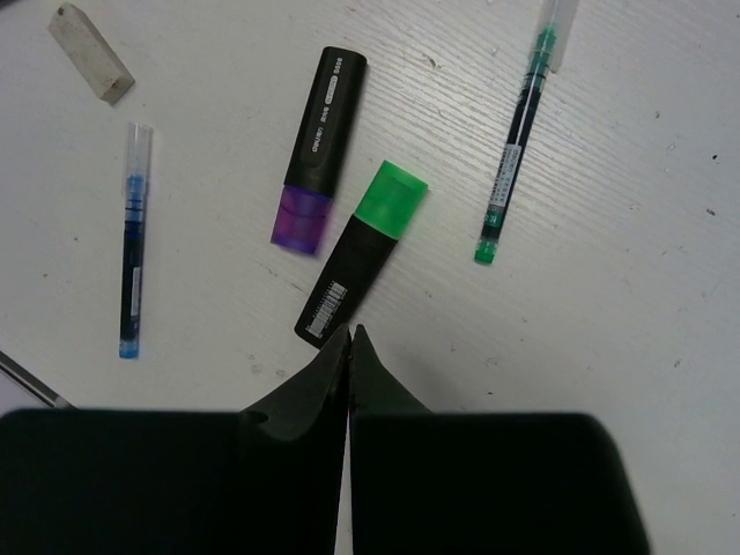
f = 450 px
So how long's the green highlighter near (376, 226), in inches? Tell me briefly.
The longest measurement of the green highlighter near (376, 226) is around 4.1 inches.
With the gripper opened to 0.44 inches, will the green highlighter near (376, 226) fit between the fingers?
no
How much is the width of the purple-capped highlighter near (312, 178), in inches? Tell me briefly.
For the purple-capped highlighter near (312, 178), the width is 1.0 inches.
Can you estimate how long the purple-capped highlighter near (312, 178) is, in inches? Tell me briefly.
At full length, the purple-capped highlighter near (312, 178) measures close to 4.1 inches.
I'd like the distance from the camera to the blue pen. I need it in inches. Tell me briefly.
The distance between the lens and the blue pen is 10.5 inches.
What is the distance between the camera and the green highlighter near (376, 226), in inches? Tell me briefly.
The distance from the camera to the green highlighter near (376, 226) is 9.0 inches.
